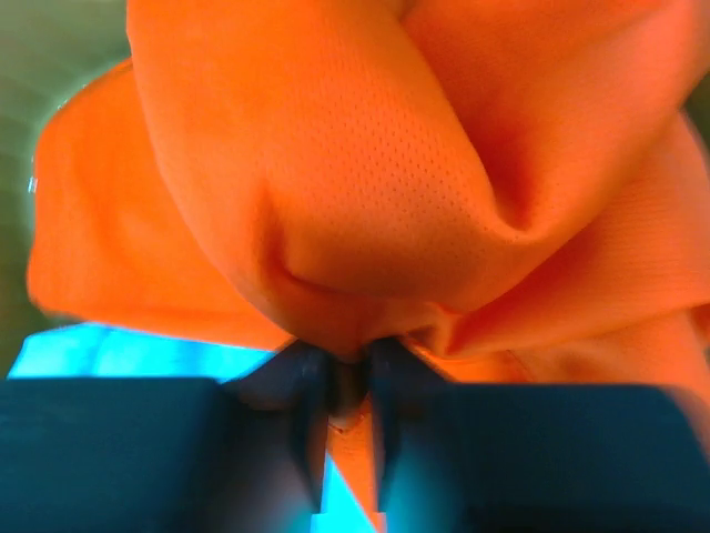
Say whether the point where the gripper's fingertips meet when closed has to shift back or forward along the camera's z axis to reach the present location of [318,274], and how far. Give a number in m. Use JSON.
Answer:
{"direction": "back", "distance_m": 0.053}

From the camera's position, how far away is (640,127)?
96 mm

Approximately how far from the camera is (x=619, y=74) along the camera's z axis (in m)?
0.097

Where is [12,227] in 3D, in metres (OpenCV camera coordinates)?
(-0.141, -0.016, 0.176)

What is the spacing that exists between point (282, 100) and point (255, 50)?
1.4cm

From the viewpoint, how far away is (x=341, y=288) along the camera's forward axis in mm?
99

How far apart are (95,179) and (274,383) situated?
123 millimetres

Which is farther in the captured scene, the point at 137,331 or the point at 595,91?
the point at 137,331

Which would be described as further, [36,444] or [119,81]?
[119,81]

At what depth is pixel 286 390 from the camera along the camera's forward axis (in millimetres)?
77

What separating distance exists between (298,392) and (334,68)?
6.4 cm

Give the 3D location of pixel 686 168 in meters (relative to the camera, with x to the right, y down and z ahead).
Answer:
(0.082, -0.024, 0.107)

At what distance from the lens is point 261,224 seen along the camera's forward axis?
93 mm

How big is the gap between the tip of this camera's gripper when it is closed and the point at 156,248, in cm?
7.1

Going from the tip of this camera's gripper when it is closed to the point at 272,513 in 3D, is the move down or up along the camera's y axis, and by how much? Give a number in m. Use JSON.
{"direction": "down", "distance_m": 0.017}

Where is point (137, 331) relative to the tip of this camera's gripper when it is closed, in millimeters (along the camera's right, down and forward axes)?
(-82, 7, 18)

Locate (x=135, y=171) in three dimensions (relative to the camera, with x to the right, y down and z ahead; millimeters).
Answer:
(-80, -34, 155)

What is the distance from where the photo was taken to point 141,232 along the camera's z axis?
15.2 cm

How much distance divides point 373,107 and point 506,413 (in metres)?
0.069

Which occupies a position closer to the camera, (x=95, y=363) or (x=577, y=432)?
(x=577, y=432)

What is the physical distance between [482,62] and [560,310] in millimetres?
67

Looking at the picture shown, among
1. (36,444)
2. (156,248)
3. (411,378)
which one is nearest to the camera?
(36,444)

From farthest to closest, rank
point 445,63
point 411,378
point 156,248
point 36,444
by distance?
point 156,248 → point 445,63 → point 411,378 → point 36,444

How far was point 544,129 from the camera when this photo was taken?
10.0cm

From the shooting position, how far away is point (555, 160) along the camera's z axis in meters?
0.096

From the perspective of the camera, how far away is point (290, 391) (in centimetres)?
7.6

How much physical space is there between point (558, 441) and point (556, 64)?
0.100 metres
